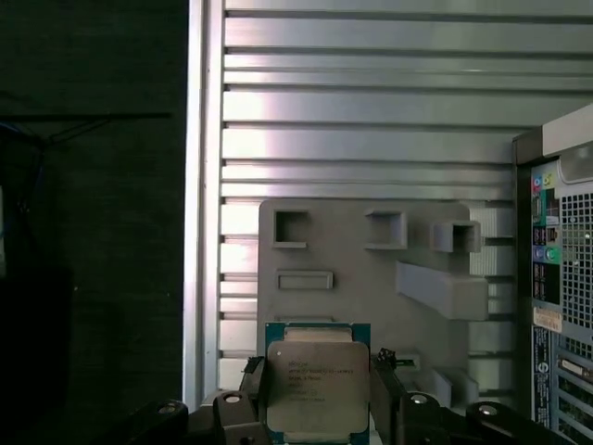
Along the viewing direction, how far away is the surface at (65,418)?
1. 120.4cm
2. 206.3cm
1. 120.4cm
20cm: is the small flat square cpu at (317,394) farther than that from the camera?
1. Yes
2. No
2. No
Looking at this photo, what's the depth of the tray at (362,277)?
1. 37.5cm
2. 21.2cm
1. 37.5cm
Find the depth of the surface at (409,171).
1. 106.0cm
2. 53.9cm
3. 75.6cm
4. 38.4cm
4. 38.4cm
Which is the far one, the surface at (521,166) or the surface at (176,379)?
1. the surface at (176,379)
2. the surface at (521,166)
1. the surface at (176,379)
